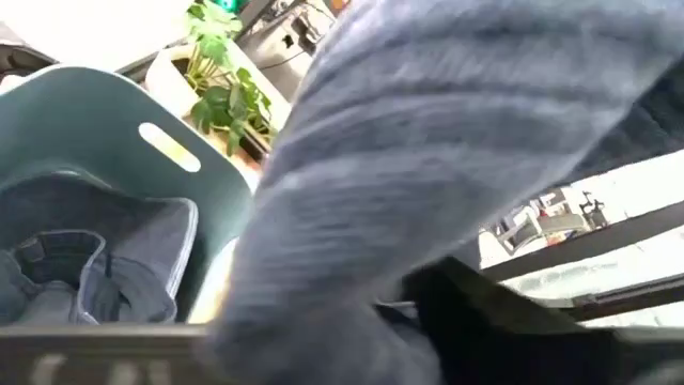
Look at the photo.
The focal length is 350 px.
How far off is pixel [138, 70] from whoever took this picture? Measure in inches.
16.1 in
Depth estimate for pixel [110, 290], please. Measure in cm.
26.5 cm
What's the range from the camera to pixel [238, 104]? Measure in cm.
40.7 cm
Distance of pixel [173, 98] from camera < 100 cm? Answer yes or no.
yes
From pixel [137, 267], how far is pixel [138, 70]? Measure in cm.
25.4 cm
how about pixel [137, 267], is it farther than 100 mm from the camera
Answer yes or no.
yes
